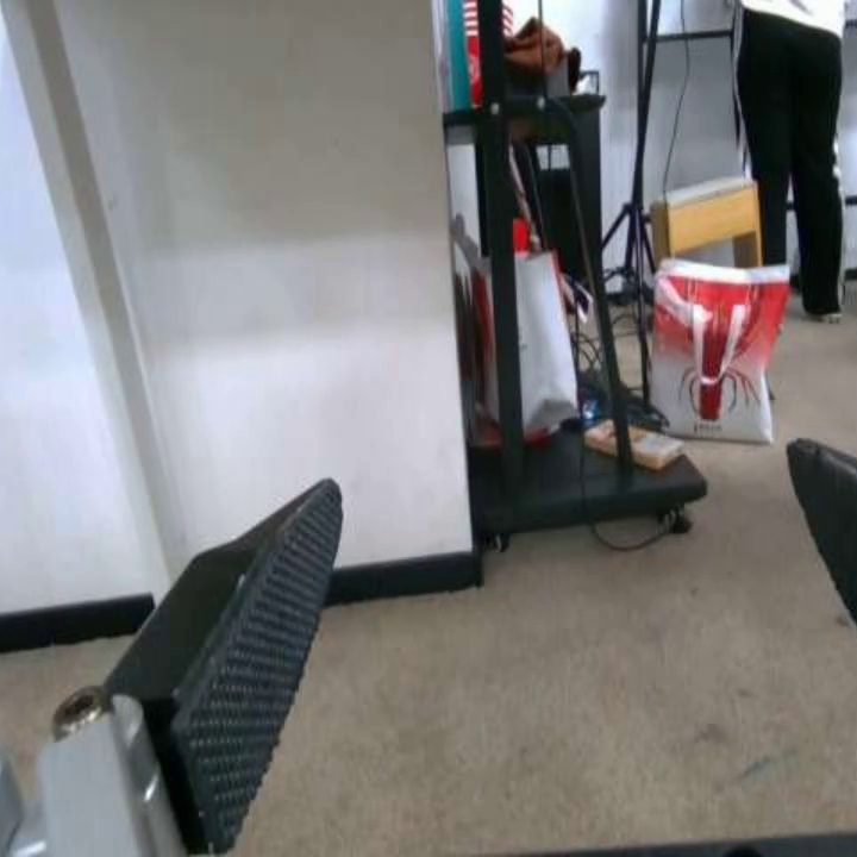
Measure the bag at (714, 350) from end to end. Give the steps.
Actual span ≈ 26.0 cm
Opposite edges: (652, 346), (771, 354)
Span in the image = √((771 − 652)² + (354 − 346)²) = 119 px
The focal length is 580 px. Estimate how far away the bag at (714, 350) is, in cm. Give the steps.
Depth = focal length × actual span / span in the image = 580 × 26.0 / 119 = 126.7 cm
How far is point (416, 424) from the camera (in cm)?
87.9
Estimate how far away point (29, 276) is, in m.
0.777
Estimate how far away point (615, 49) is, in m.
2.595
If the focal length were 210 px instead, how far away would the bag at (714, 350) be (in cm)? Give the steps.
Depth = focal length × actual span / span in the image = 210 × 26.0 / 119 = 45.9 cm
